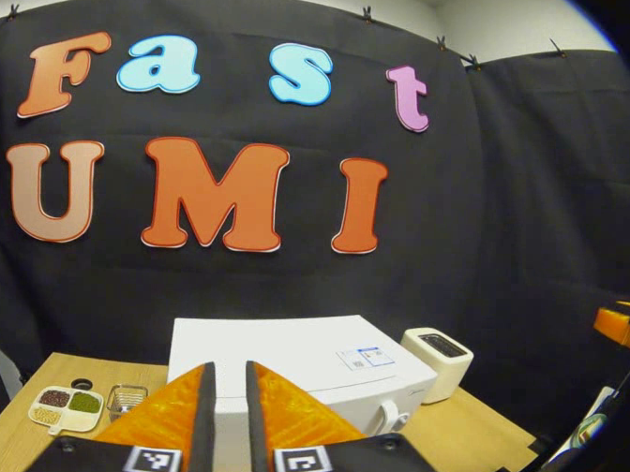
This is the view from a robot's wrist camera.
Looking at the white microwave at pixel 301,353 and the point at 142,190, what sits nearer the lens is the white microwave at pixel 301,353.
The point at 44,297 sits 59.7 cm from the camera.
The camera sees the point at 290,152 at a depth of 77.0 cm.
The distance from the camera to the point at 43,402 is 34.5 cm.
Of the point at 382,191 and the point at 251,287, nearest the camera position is the point at 251,287.
